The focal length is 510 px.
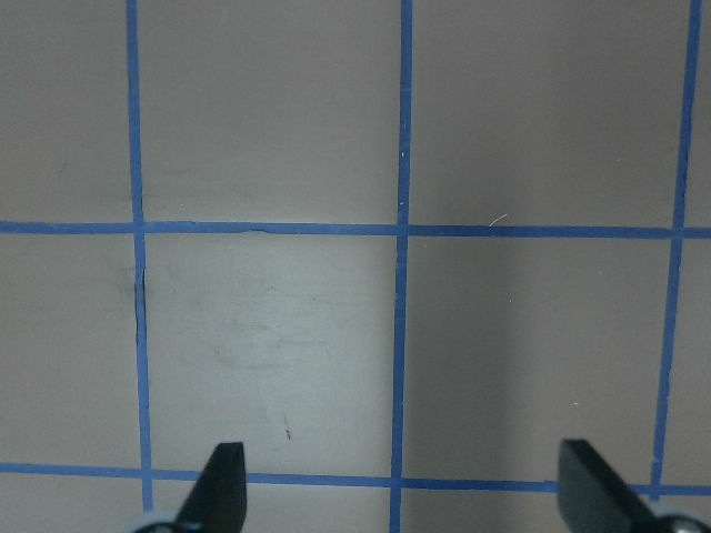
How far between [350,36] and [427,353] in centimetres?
29.0

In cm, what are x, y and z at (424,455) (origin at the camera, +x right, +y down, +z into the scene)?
(6.1, 17.9, 48.4)

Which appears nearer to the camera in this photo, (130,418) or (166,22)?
(166,22)

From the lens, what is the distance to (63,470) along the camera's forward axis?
0.502 meters

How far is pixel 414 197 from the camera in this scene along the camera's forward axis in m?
0.458

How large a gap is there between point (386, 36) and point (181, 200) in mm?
233

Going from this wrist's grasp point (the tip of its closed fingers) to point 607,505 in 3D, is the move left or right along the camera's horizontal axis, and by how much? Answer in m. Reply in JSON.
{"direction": "right", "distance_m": 0.045}

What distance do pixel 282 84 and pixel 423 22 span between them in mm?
133

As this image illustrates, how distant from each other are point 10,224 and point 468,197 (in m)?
0.423

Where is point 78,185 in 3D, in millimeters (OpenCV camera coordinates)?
(-259, -73, 470)

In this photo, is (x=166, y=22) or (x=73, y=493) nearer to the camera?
(x=166, y=22)

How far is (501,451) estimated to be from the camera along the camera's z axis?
480 millimetres

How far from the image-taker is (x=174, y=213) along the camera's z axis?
1.540 ft

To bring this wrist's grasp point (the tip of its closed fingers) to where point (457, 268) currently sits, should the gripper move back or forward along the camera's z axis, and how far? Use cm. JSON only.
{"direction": "forward", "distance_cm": 30.3}

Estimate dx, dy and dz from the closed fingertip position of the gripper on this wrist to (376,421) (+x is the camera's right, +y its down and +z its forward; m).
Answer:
(0.003, 0.088, 0.322)

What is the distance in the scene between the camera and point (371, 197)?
0.460m

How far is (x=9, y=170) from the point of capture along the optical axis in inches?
18.56

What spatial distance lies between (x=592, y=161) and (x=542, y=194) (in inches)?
2.00

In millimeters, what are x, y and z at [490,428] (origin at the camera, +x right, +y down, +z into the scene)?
(121, 151, 478)

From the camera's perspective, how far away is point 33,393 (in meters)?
0.494

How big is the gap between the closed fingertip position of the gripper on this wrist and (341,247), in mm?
316

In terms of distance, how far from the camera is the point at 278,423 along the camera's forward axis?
487 mm

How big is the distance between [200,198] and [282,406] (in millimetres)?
208

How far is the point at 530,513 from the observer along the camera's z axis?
1.593 feet
